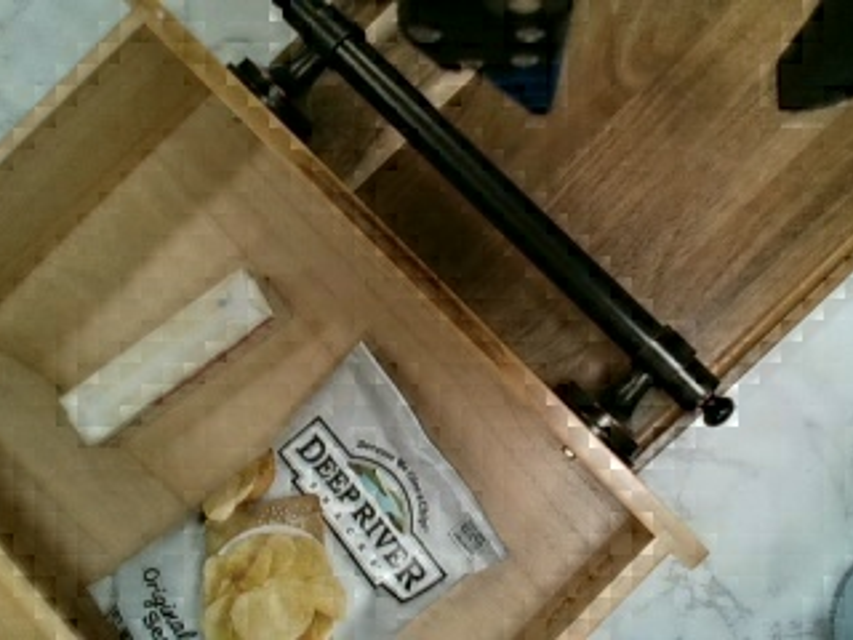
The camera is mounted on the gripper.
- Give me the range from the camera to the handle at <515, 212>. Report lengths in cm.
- It's about 38.8cm away.
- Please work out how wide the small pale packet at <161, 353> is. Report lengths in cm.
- Something like 3.0cm.
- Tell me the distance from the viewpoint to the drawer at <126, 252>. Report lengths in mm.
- It's 457mm away.
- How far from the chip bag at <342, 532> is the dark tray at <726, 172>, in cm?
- They're about 27.7cm apart.
